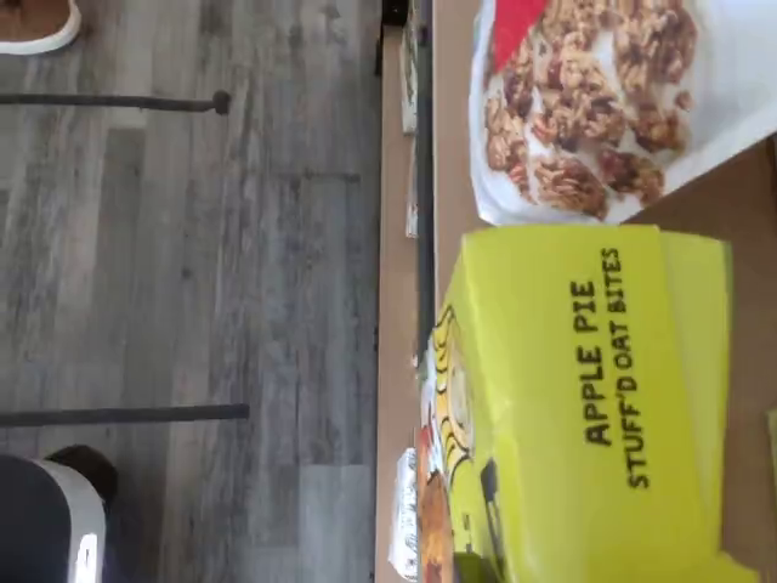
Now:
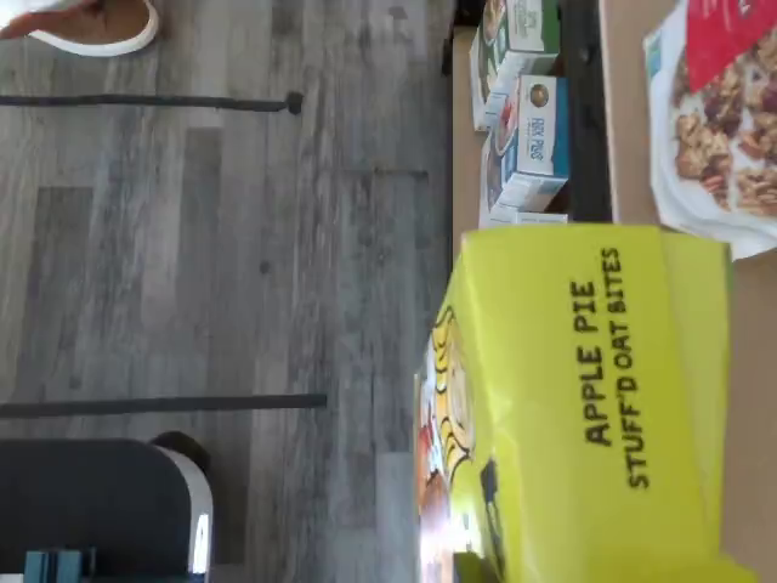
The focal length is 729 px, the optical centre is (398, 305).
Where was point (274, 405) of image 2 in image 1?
[194, 416]
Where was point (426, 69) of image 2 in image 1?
[359, 70]
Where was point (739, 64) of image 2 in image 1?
[530, 37]
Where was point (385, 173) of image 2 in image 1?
[315, 176]
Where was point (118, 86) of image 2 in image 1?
[38, 86]
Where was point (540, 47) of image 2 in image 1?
hidden
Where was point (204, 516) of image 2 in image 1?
[91, 537]
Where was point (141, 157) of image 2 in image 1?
[59, 158]
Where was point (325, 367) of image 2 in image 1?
[248, 376]
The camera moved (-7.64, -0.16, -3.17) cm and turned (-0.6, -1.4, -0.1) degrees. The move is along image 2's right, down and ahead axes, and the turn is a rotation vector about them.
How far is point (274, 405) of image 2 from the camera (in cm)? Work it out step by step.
Match in image 1: (194, 416)
Lens distortion: small
With the camera's turn undone = (194, 416) rotated by (0.6, 1.4, 0.1) degrees = (213, 407)
Disparity in x = 213 - 274 = -61 px
Pixels from centre = 213 - 398 = -185 px
Depth = (focal length · move right - pixels from centre · move ahead) / disparity = (729 · (-7.64) - (-185) · (-3.17)) / (-61) = (-5569.56 - 586.45) / (-61) = -6156.01 / (-61) = 100.9 cm
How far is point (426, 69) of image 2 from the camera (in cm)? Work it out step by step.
Match in image 1: (359, 70)
Lens distortion: small
With the camera's turn undone = (359, 70) rotated by (0.6, 1.4, 0.1) degrees = (377, 62)
Disparity in x = 377 - 426 = -49 px
Pixels from centre = 377 - 398 = -21 px
Depth = (focal length · move right - pixels from centre · move ahead) / disparity = (729 · (-7.64) - (-21) · (-3.17)) / (-49) = (-5569.56 - 66.57) / (-49) = -5636.13 / (-49) = 115.0 cm
